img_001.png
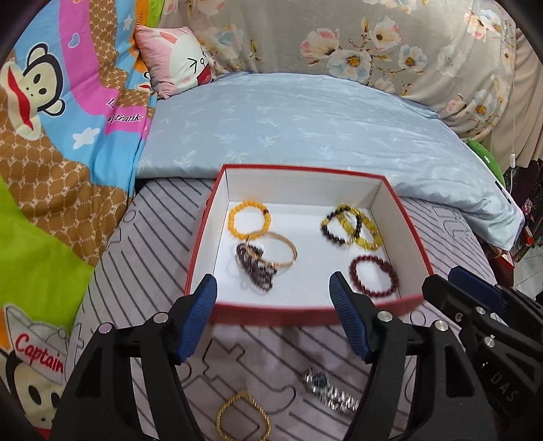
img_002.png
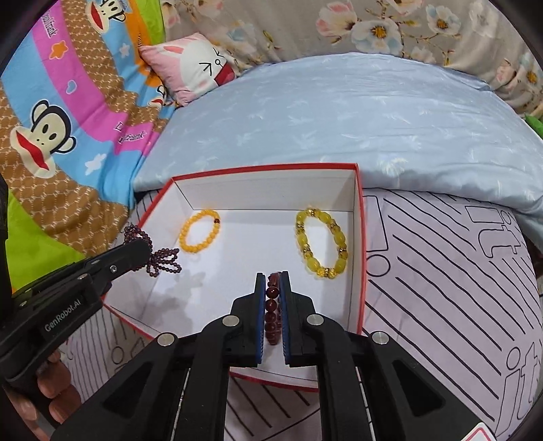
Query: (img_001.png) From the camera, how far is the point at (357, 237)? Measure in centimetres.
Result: 25.9 cm
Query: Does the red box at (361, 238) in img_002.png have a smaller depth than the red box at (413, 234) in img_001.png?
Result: yes
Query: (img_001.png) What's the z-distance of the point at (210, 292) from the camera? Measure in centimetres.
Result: 10.3 cm
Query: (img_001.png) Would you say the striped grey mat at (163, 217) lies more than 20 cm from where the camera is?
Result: yes
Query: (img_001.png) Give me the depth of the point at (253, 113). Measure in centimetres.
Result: 46.7 cm
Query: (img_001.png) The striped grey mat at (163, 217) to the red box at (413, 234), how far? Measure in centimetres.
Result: 32.9 cm
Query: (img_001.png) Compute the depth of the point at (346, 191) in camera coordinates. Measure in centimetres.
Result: 28.7 cm
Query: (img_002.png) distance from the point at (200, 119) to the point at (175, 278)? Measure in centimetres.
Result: 42.6 cm
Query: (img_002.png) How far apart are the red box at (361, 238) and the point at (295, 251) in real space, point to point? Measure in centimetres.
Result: 8.4 cm
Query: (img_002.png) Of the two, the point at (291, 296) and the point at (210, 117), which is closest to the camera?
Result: the point at (291, 296)
